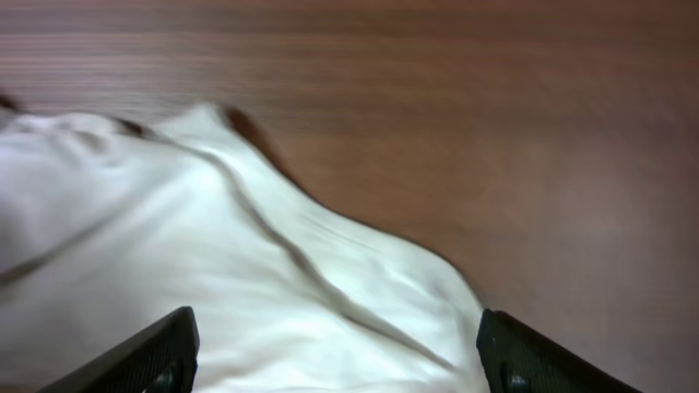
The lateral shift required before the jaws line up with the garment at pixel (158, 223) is one hundred nine millimetres left.
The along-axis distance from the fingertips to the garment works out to one hundred six millimetres.
